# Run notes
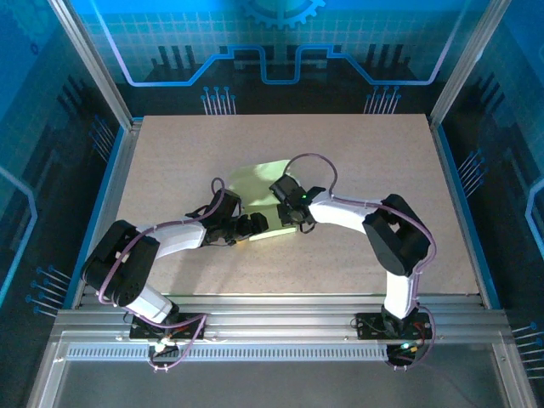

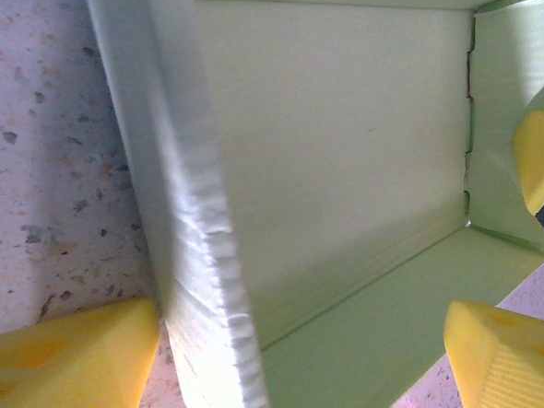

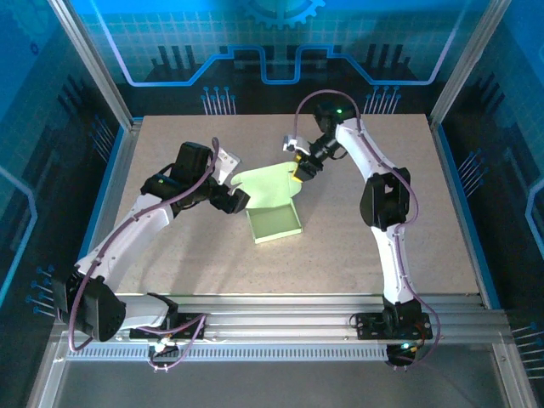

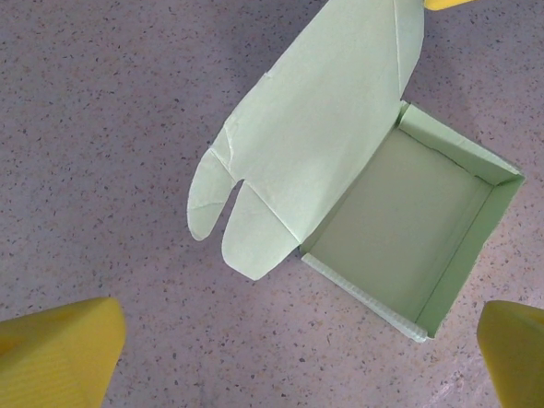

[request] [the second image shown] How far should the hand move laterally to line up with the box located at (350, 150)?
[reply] 1.7 centimeters right.
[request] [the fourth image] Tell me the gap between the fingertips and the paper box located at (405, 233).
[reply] approx 22.3 centimeters
